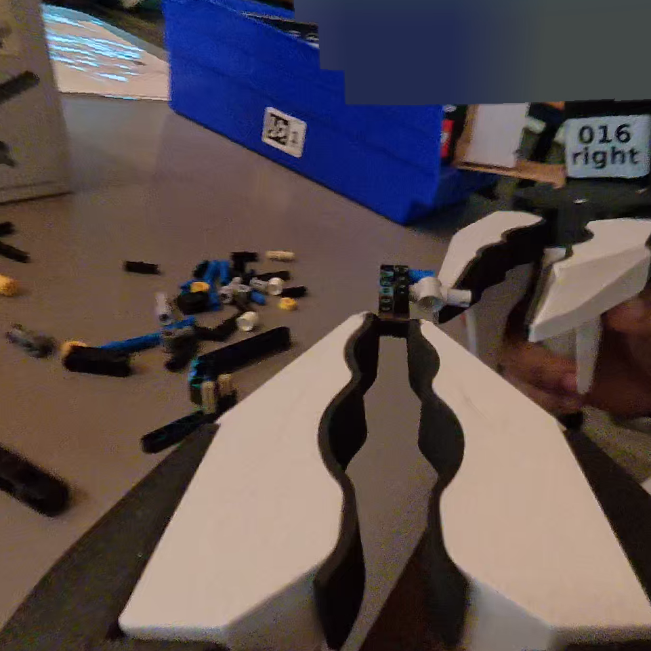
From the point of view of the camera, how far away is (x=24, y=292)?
0.27 meters

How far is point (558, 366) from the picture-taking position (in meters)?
0.24

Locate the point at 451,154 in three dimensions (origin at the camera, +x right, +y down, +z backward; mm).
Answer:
(116, -147, -477)

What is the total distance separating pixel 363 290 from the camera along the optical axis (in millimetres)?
352

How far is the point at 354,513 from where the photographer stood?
0.257 feet

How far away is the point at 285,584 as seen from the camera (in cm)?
6.7

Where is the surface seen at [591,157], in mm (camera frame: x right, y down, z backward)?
(134, -82, -260)

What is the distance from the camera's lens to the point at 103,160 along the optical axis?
0.42 metres

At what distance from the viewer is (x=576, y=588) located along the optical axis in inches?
2.43

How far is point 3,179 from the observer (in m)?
0.33

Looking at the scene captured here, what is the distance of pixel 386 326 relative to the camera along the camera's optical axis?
0.14 meters
